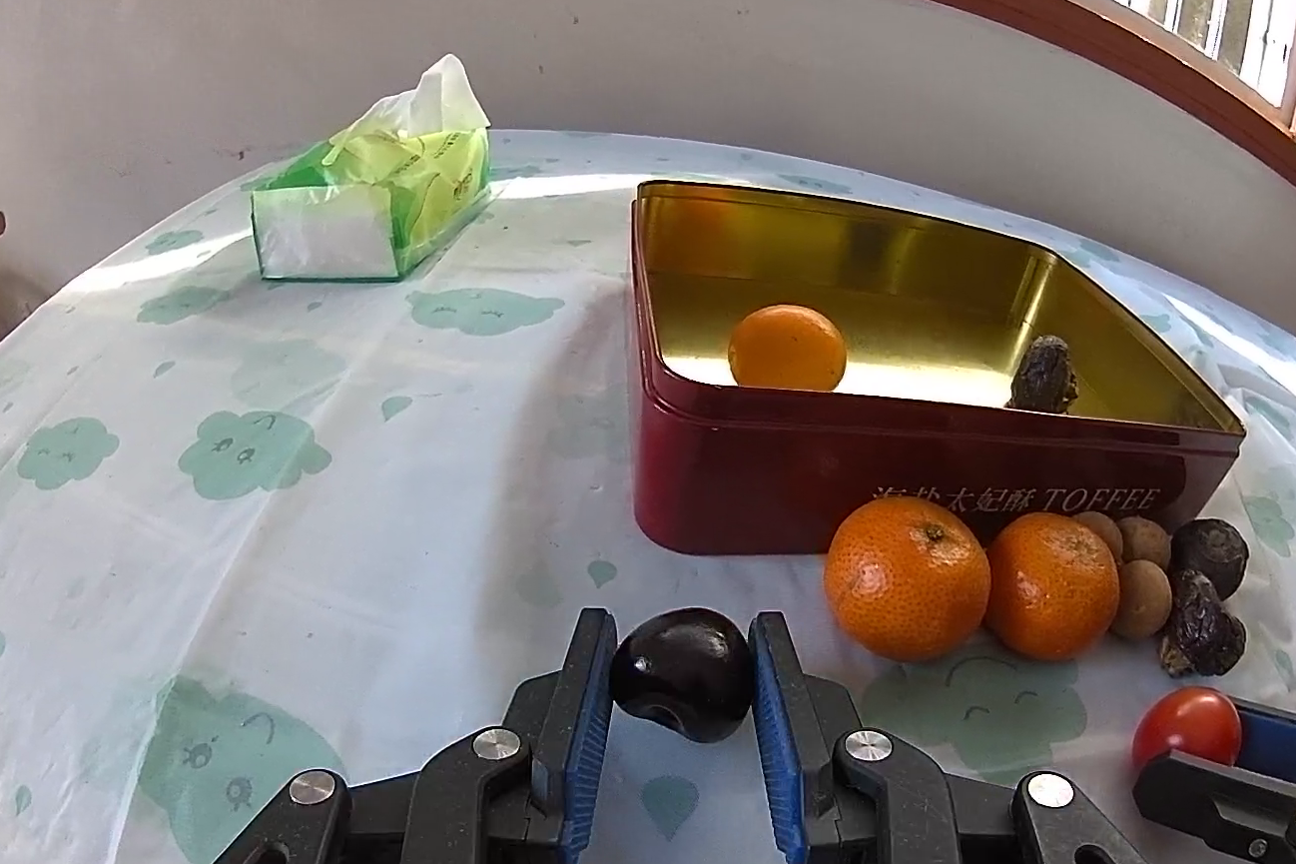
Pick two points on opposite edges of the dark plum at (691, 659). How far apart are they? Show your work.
Physical size ≈ 2.4 cm
Endpoints: (663, 726), (713, 610)
Apparent size = √((713 - 663)² + (726 - 610)²) = 126 px
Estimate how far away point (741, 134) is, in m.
0.65
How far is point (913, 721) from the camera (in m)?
0.13
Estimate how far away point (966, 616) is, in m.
0.13
